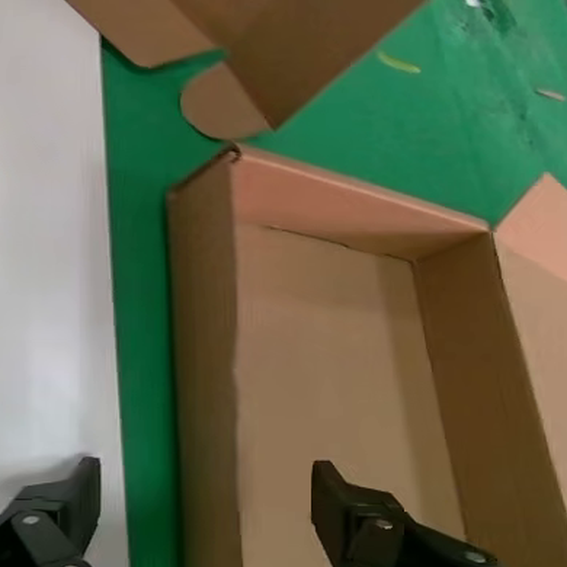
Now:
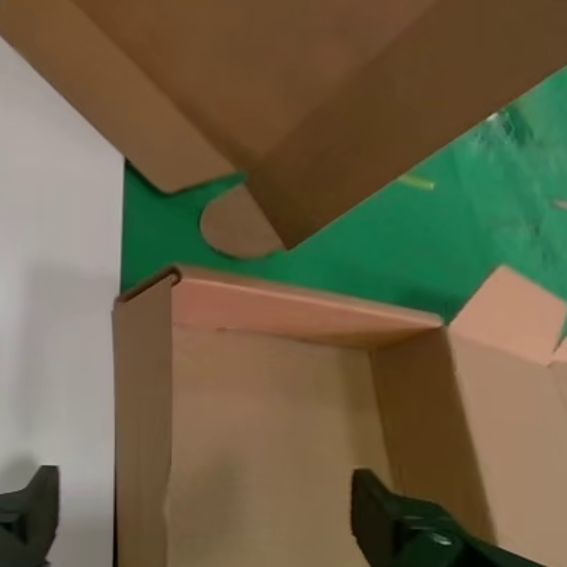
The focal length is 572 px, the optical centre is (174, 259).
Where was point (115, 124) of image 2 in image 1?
out of view
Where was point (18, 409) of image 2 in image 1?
[5, 288]
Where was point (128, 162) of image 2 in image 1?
[104, 38]
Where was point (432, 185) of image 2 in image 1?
[418, 69]
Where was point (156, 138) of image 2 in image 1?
[129, 14]
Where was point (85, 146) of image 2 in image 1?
[53, 20]
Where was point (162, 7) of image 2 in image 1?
out of view
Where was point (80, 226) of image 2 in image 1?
[55, 102]
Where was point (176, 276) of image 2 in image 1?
moved
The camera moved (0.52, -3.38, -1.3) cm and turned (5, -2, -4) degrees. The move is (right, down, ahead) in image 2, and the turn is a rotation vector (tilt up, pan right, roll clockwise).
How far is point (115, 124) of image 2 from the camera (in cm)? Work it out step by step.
Match in image 1: out of view, so can't triangulate
Depth by eye ≈ 30.0 cm
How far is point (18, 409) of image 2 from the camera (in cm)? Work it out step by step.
Match in image 1: (5, 288)
Lens distortion: small
Without the rotation = (5, 288) rotated by (-5, 2, 4) degrees = (22, 327)
Parallax in y = 327 − 409 = -82 px
Pixels from centre = 327 − 259 = 68 px
Depth = (focal length × move down − pixels from centre × move ahead) / parallax = (572 × (-3.38) − 68 × (-1.3)) / (-82) = (-1933.36 − (-88.4)) / (-82) = -1844.96 / (-82) = 22.5 cm
